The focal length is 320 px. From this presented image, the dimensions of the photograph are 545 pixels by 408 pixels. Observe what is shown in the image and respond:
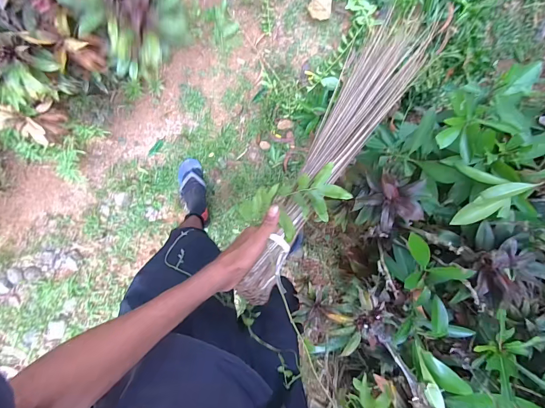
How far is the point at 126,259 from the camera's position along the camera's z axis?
4.438ft

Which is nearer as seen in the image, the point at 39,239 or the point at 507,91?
the point at 507,91

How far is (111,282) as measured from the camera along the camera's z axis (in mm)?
1352

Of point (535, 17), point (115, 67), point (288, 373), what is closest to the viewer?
point (288, 373)

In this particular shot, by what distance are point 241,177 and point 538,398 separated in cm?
109.7

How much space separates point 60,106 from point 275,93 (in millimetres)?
718

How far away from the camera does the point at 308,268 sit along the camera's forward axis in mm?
1304

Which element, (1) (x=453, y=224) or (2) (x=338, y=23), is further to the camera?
(2) (x=338, y=23)

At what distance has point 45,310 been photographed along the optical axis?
1.366 m

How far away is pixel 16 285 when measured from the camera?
1.346 meters

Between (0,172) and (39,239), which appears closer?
(0,172)

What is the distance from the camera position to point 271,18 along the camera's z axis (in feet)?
4.021

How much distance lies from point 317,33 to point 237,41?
1.027ft

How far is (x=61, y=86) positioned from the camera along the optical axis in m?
0.769

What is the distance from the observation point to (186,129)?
1.263 m

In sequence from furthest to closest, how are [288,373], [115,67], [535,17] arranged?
[535,17], [115,67], [288,373]

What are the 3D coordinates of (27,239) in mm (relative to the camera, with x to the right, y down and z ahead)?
(-1001, 146, 1325)

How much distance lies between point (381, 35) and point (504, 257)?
965mm

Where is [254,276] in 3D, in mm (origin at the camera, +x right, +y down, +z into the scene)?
(-27, 107, 477)

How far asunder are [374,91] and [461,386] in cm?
100.3

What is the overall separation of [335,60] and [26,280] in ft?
5.057

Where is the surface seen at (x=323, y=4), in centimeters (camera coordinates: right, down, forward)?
(19.4, -75.6, 118.8)

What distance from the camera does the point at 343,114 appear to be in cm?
126.8
